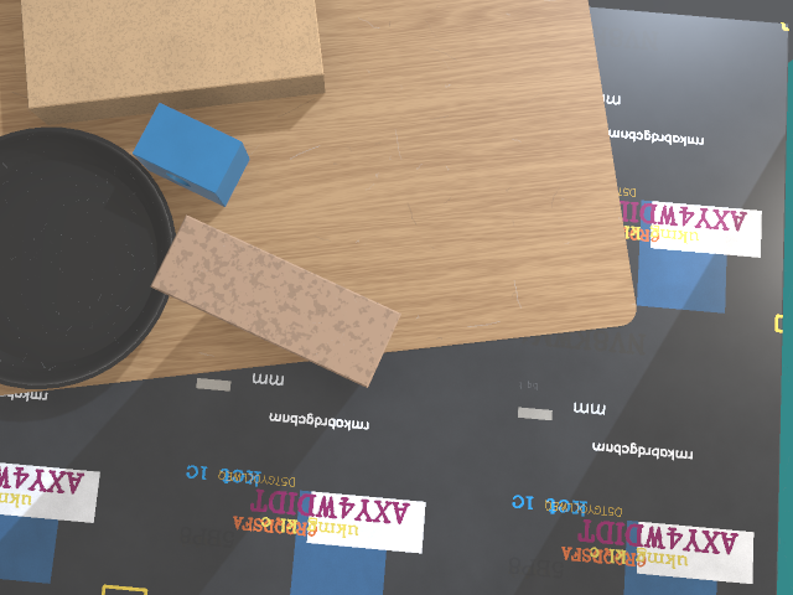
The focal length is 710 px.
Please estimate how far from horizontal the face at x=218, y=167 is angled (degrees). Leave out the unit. 1
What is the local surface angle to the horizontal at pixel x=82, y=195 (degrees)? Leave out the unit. 0
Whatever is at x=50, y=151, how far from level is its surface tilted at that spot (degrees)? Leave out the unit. 38
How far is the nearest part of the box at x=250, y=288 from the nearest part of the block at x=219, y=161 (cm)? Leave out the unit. 5.3
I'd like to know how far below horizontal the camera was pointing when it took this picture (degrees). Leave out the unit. 82
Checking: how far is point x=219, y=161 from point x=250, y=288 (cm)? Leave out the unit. 19.4
